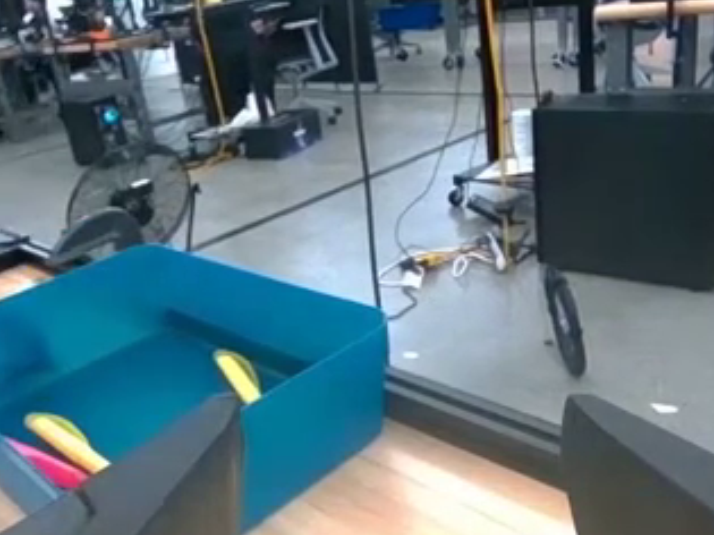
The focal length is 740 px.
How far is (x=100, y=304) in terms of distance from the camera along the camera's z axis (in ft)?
1.736

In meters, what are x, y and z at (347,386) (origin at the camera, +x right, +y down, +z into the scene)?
(-0.005, 0.060, 0.365)

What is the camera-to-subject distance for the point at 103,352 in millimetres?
537

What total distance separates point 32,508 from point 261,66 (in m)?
4.998

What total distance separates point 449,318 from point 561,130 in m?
0.699

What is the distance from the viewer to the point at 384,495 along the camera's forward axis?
356 millimetres

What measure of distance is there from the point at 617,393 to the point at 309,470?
1.731 m

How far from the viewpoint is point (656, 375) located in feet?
6.497

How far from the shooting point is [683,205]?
2254 mm

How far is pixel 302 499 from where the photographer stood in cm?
36.0

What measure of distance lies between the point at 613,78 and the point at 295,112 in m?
2.907

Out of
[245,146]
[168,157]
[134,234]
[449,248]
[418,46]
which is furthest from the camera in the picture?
[418,46]

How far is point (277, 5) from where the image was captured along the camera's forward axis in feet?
16.131

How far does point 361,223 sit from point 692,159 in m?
1.601

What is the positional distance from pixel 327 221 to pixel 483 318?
133.4 centimetres

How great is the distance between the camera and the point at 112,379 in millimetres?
504

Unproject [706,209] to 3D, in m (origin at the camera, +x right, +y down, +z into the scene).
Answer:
(1.036, -0.170, 2.219)

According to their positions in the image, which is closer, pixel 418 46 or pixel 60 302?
pixel 60 302

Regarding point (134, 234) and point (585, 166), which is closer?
point (134, 234)

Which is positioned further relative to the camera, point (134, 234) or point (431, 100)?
point (431, 100)

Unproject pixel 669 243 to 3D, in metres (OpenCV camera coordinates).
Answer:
(0.977, -0.072, 2.331)

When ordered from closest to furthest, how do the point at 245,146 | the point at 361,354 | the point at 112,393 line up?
1. the point at 361,354
2. the point at 112,393
3. the point at 245,146

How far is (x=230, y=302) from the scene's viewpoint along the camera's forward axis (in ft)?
1.638
